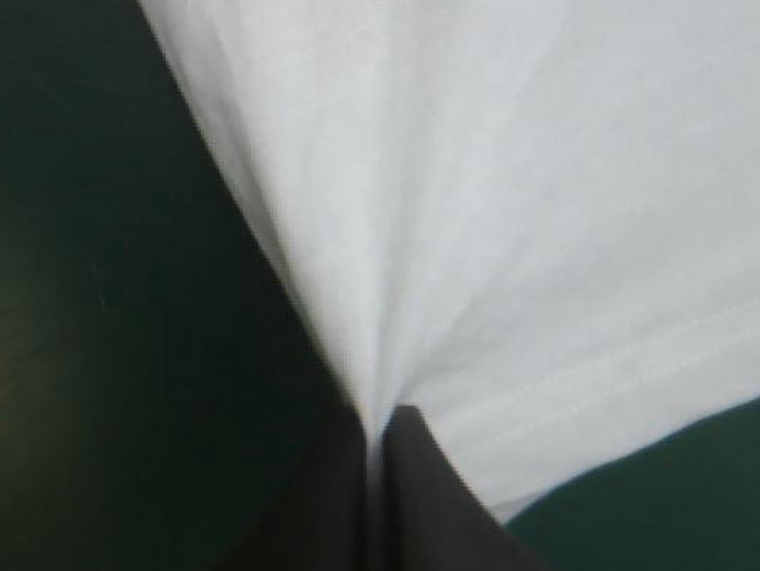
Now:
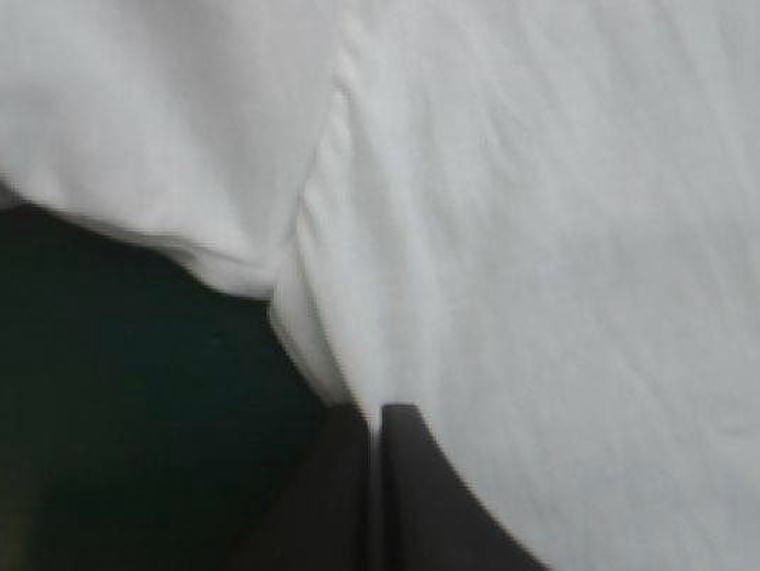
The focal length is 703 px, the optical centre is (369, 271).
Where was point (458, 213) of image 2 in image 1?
out of view
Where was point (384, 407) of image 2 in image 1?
moved
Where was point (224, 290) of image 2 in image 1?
out of view
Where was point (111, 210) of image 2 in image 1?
out of view
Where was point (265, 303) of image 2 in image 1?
out of view
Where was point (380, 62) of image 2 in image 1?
out of view
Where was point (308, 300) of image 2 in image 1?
out of view
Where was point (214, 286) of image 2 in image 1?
out of view
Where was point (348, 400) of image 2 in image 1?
moved
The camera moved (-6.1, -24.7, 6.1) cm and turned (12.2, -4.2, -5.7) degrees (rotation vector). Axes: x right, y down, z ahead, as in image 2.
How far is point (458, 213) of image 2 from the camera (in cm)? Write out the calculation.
Same point in image 1: out of view, so can't triangulate
Depth: about 12.8 cm
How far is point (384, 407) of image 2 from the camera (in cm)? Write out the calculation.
Same point in image 1: it moved, so can't triangulate
Depth: about 11.5 cm
